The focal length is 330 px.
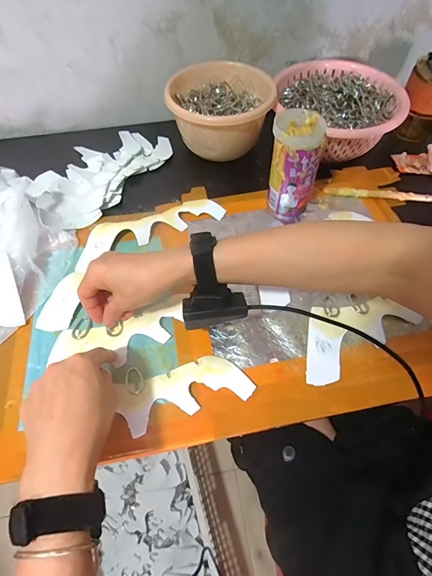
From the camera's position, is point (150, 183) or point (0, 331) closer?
point (0, 331)

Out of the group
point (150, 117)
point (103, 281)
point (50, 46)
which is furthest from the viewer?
point (150, 117)

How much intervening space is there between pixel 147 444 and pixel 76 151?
0.507 m

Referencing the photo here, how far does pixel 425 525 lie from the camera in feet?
0.788

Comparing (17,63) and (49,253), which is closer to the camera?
(49,253)

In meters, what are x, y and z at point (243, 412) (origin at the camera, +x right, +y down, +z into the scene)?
(0.030, 0.137, 0.357)

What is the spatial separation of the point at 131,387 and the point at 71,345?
91mm

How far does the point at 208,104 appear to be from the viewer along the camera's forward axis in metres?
0.559

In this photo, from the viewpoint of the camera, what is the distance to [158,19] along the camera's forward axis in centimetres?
51.3

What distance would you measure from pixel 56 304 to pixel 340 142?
47.6 centimetres

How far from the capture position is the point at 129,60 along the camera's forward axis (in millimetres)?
555

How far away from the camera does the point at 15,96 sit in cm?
57.4

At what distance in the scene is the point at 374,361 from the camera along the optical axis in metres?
0.385

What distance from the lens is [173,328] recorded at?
40.6 cm

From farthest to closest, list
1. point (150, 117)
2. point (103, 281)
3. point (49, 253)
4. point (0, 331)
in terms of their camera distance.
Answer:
point (150, 117) > point (49, 253) > point (0, 331) > point (103, 281)

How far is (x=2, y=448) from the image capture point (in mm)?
339

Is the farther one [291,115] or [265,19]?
[265,19]

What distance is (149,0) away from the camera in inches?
19.40

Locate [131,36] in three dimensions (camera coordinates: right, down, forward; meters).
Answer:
(-0.136, -0.406, 0.527)

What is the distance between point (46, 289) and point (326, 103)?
534 millimetres

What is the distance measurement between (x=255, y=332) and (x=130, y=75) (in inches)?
19.80

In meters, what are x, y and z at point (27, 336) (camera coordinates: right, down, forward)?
(-0.232, 0.060, 0.402)

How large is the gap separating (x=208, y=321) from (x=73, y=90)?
51.7cm
